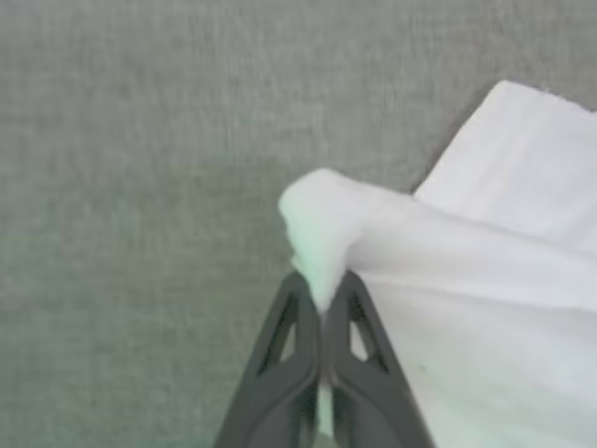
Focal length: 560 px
Based on this photo, what's the distance between the surface at (97,423) and the surface at (299,96)?
Answer:
Approx. 9.5 centimeters.
Find the depth of the surface at (274,24).
Answer:
Approx. 15.3 centimeters.
Depth to the surface at (134,230), please.
Answer:
Approx. 14.5 centimeters.
Could you check if the surface at (481,28) is closer to the camera than 10 centimeters? Yes or no?
Answer:
No.
